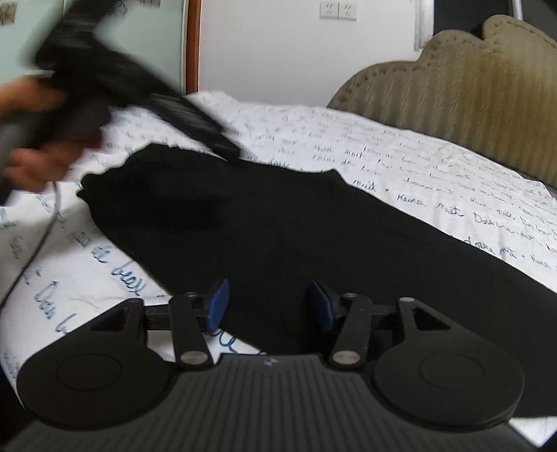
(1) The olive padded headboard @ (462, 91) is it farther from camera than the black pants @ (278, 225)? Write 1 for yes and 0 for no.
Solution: 1
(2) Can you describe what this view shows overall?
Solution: A dark piece of clothing that looks like pants is spread out on a bed with a white sheet patterned with small flowers. A padded headboard stands behind it against a pale wall with a socket or switch plate. Black gripper fingers show at the bottom, and a blurry hand holding a dark object is at the upper left.
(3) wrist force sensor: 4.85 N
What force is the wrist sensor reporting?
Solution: The wrist sensor is reporting a force of 4.85 N.
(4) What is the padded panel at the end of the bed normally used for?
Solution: Leaning back against in bed.
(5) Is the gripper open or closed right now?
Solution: It looks open.
